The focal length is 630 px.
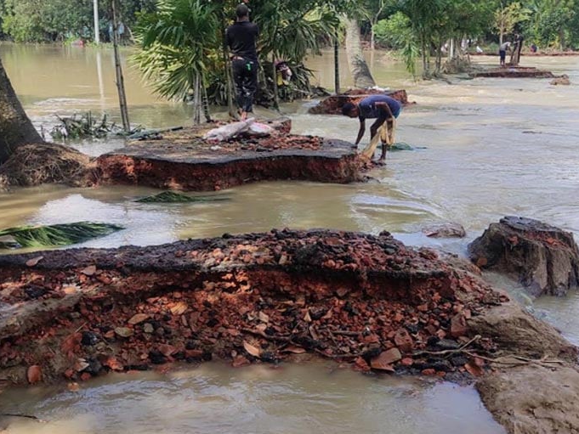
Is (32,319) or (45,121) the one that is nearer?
(32,319)

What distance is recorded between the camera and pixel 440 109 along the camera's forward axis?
16786mm

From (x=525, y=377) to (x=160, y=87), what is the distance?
38.5 ft

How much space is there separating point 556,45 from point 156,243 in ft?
170

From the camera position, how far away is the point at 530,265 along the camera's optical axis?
5.07m

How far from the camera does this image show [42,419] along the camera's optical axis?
3.09 m

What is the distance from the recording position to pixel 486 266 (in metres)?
5.32

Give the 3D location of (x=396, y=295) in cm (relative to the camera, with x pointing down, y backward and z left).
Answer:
(51, -412, -70)

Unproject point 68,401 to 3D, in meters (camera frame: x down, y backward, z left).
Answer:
(0.95, -3.26, 1.14)

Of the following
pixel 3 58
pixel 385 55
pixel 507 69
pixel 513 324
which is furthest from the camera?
pixel 385 55

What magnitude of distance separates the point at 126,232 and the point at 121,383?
9.05 feet

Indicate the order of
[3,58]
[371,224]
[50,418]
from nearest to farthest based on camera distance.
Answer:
[50,418] → [371,224] → [3,58]

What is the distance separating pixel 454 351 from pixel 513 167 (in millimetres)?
6646

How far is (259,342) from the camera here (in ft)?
12.3

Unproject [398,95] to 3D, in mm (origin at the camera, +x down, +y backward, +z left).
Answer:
(-3308, -17215, -2962)

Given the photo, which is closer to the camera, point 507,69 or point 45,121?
point 45,121

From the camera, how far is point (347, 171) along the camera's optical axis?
8.30 metres

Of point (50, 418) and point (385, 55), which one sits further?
point (385, 55)

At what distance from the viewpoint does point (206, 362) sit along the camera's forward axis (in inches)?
143

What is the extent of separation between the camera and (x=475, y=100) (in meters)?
19.0

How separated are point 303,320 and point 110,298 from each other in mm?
1197

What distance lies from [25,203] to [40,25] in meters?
55.7

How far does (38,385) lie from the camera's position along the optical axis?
11.1 feet
